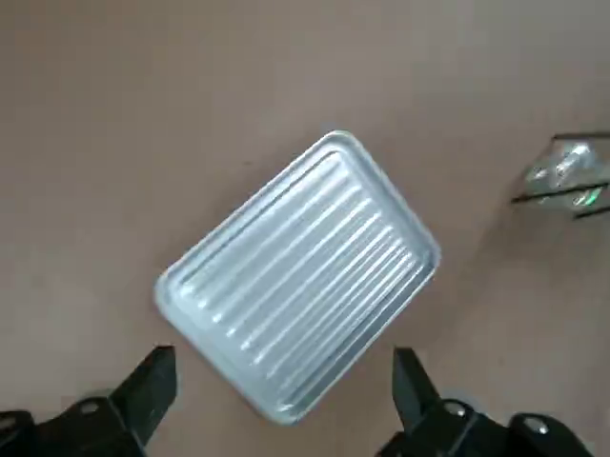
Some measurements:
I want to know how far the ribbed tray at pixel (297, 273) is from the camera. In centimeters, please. 38.5 cm
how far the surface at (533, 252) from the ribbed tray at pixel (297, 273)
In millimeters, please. 322 mm
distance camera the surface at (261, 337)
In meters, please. 0.372 m
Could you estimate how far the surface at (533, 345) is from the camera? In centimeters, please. 47.7 cm
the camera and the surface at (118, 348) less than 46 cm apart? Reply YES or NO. YES
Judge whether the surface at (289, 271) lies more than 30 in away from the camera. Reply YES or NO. NO
